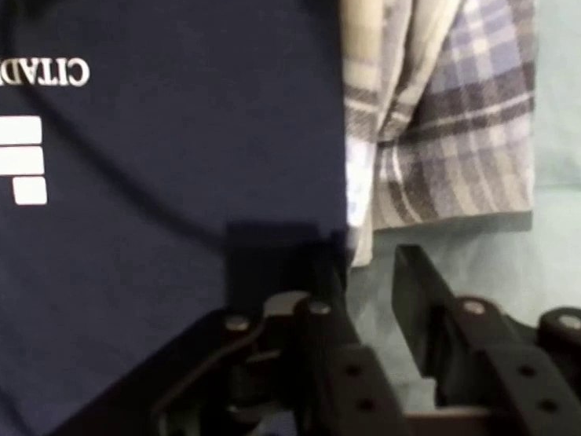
- measured distance the plaid shirt near (454, 151) to the surface at (239, 159): 6.7 centimeters
- depth of the navy shirt near (133, 143): 16.8 centimeters
- the plaid shirt near (454, 151) depth value: 18.1 centimeters
- point-to-point distance the surface at (23, 33)–the navy shirt near (133, 143): 4.6 centimeters
